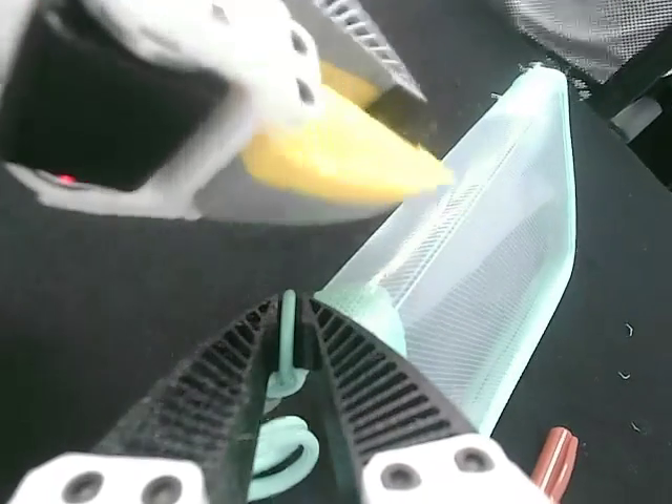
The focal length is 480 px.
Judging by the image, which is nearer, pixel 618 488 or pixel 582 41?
pixel 618 488

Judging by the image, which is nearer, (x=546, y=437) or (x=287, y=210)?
(x=287, y=210)

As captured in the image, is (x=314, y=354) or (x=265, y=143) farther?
(x=314, y=354)

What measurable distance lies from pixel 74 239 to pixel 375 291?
13.9 cm

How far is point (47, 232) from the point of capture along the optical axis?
0.680 ft

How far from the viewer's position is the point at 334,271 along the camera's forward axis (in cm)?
24.8

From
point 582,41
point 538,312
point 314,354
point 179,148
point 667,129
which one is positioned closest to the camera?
point 179,148

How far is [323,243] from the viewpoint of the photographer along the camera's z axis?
0.837 ft

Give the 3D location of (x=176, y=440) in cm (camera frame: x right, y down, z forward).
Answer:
(-2.7, 3.4, 8.3)

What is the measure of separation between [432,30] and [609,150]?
0.598ft

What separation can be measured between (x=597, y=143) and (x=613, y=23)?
233mm

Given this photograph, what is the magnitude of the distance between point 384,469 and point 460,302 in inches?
6.85

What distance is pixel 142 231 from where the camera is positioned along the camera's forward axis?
22.3cm

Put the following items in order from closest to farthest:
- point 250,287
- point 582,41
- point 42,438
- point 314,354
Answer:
point 314,354, point 42,438, point 250,287, point 582,41

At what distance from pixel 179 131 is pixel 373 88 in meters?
0.08

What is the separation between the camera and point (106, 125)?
65mm

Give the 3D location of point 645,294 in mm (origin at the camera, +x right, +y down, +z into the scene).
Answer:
(217, 34, 330)

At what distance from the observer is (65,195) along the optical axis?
77 millimetres

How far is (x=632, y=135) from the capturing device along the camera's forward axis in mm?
663

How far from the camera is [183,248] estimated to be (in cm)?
22.5

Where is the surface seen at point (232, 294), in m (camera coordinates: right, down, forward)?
(-0.046, 0.023, 0.222)

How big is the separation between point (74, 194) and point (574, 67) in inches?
25.88

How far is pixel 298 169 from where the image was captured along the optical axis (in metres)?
0.08
